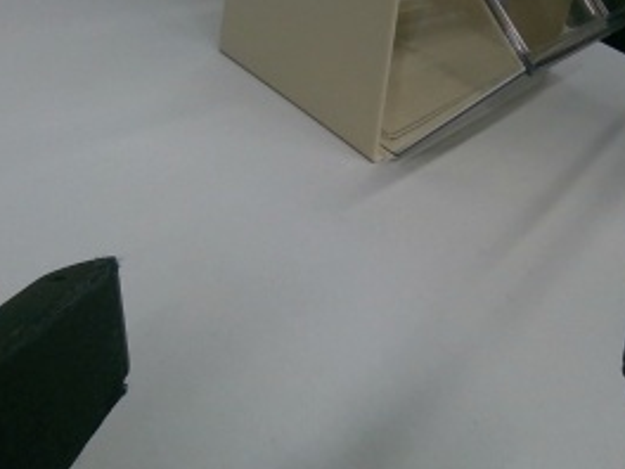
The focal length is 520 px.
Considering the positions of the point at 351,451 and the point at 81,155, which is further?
the point at 81,155

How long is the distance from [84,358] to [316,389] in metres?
0.110

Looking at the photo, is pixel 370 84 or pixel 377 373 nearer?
pixel 377 373

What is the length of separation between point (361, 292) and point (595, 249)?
0.479 feet

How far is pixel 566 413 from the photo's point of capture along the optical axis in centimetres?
19.4

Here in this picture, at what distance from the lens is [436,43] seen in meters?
0.402

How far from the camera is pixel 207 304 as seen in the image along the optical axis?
0.191m

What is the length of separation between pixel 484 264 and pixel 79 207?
18.0cm

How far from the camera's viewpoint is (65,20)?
305mm

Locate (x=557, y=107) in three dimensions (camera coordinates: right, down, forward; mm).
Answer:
(187, -97, 387)

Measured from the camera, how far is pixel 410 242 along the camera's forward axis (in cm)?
24.1

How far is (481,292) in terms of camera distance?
0.753 feet

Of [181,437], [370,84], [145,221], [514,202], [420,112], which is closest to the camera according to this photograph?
[181,437]

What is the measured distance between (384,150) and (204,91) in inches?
4.11

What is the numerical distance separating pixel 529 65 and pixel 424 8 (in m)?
0.275

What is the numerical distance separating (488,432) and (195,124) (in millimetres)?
195

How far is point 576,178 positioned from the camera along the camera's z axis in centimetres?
32.0

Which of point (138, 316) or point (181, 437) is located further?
point (138, 316)

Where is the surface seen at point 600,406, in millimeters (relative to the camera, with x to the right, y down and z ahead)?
(115, 69, 200)

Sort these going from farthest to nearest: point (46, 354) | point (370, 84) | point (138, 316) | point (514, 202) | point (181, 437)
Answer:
point (514, 202)
point (370, 84)
point (138, 316)
point (181, 437)
point (46, 354)

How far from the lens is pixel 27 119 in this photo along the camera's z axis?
0.238 metres

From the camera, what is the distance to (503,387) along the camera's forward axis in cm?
19.6

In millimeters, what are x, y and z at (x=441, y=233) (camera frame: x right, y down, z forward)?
(63, -1, 251)
